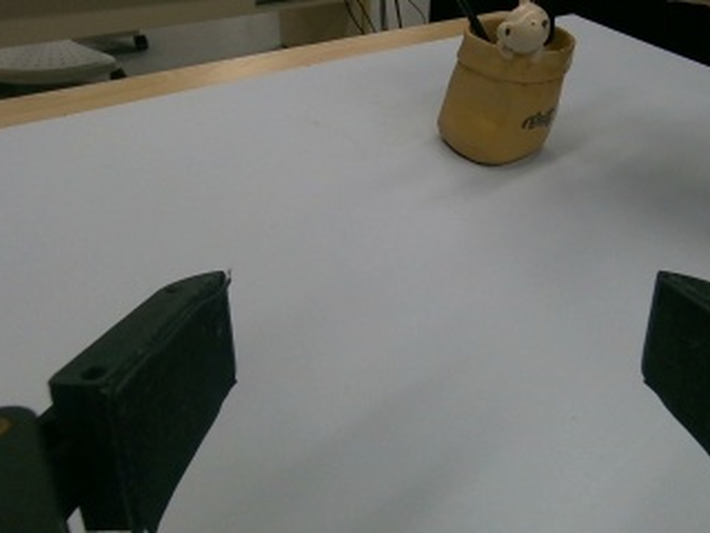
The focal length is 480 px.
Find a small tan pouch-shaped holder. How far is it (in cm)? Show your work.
Position in the image: (504, 92)
Opposite edges: (453, 75), (555, 106)
Span in pixels = √((555 − 453)² + (106 − 75)²) = 107 px
True span ≈ 7.2 cm
Distance from the camera = focal length × true span ÷ span in pixels = 480 × 7.2 ÷ 107 = 32.3 cm
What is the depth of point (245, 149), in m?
0.332
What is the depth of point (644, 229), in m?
0.300
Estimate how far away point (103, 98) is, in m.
0.408
